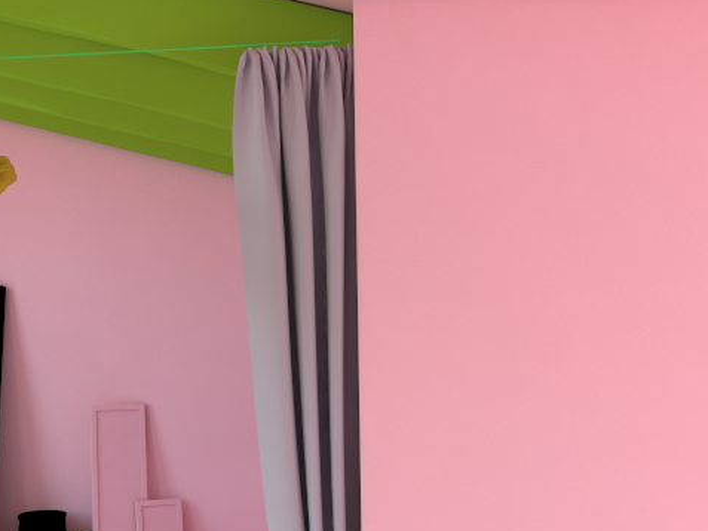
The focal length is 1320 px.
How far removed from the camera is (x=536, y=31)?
3.95 m

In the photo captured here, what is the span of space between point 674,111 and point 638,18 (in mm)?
297

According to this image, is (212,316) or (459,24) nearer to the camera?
(459,24)

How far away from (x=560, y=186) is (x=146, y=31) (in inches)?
58.2

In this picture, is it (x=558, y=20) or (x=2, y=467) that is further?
(x=2, y=467)

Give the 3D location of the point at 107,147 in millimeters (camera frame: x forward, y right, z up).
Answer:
(10181, -1905, 912)

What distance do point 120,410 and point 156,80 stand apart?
4204 mm

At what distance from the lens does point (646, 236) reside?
3.90 m

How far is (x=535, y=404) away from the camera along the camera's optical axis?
391cm

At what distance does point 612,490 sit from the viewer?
3886mm

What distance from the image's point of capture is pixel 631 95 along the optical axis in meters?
3.92

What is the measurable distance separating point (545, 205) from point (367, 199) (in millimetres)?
531

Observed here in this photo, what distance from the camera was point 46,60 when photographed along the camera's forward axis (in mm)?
6446

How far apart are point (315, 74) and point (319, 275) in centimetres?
63

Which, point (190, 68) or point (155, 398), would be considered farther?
point (155, 398)

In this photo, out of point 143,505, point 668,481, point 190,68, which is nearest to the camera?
point 668,481

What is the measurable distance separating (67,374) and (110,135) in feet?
6.14

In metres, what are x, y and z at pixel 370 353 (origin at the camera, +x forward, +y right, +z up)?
(3.95, 0.05, -0.27)

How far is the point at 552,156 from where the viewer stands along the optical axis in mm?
3931

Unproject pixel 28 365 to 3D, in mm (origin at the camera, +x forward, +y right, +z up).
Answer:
(10171, -2521, -777)

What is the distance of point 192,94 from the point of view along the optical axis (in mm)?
6391

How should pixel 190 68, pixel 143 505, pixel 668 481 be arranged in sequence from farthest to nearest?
pixel 143 505
pixel 190 68
pixel 668 481

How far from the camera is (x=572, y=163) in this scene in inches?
155
